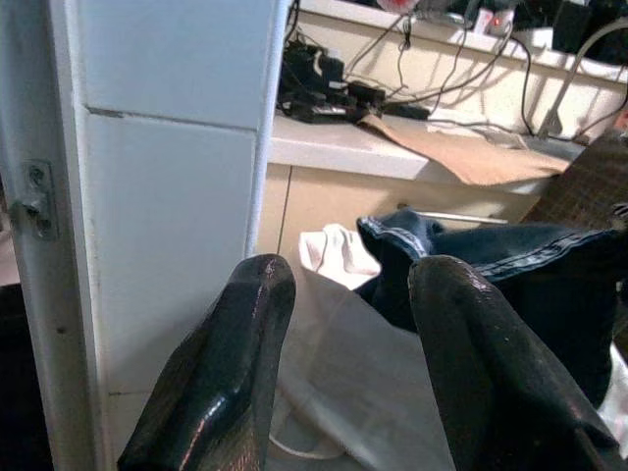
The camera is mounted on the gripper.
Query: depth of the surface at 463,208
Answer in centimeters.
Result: I'd estimate 70.5 centimeters.
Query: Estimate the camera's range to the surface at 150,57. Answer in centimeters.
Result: Close to 27.0 centimeters.
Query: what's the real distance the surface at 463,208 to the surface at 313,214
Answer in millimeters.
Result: Best guess: 273 millimeters.
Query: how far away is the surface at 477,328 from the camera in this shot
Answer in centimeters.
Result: Estimated at 6.8 centimeters.
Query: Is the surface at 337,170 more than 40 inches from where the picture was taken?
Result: No
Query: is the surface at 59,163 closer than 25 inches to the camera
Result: Yes
